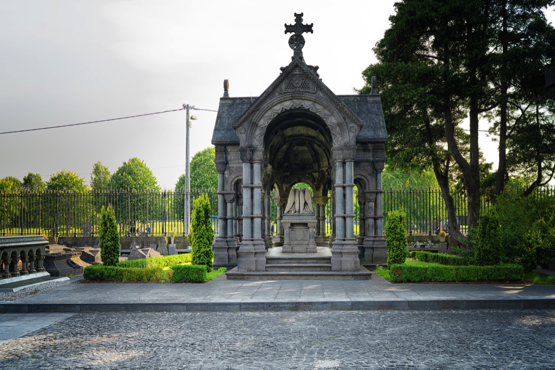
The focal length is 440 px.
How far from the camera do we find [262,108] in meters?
16.1

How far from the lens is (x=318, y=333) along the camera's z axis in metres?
8.25

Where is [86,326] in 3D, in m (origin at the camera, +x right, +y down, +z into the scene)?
(-3.92, 2.90, 9.10)

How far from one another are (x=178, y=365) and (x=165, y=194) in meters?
22.1

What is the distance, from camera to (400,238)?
15.2 metres

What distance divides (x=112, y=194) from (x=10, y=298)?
16.4 metres

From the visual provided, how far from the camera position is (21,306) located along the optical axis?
1080 cm

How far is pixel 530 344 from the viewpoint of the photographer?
7.30m

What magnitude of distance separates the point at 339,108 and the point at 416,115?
10047 mm

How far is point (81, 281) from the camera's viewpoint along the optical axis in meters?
15.0

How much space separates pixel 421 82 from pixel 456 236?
8.61 m

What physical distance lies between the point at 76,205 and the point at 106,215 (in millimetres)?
17448

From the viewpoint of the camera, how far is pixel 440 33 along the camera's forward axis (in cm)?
2317

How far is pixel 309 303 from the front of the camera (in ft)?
35.1

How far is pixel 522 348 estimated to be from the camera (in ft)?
23.4

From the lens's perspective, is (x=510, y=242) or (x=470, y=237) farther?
(x=470, y=237)

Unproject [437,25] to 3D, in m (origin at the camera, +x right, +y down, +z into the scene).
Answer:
(8.52, -8.49, 23.55)

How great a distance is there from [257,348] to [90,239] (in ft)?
75.4

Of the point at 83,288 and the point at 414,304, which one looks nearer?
the point at 414,304

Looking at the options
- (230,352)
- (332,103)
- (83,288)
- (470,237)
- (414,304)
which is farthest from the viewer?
(470,237)

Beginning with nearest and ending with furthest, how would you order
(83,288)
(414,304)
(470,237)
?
(414,304) → (83,288) → (470,237)

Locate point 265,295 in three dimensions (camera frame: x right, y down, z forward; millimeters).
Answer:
(-327, 2945, 11828)
